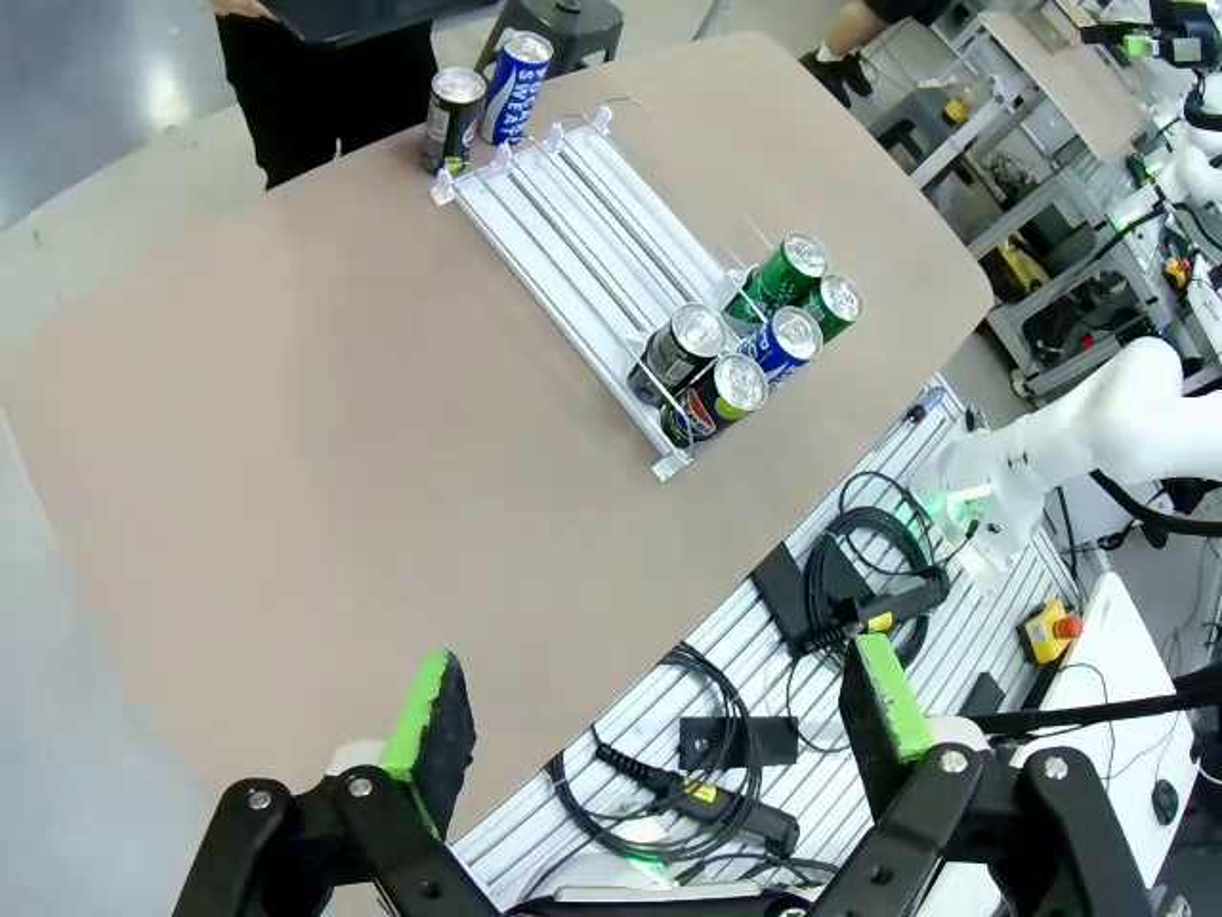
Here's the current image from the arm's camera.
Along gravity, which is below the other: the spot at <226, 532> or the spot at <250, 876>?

The spot at <226, 532>.

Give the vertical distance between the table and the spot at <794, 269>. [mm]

Around 140 mm.

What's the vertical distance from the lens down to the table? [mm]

Around 576 mm.

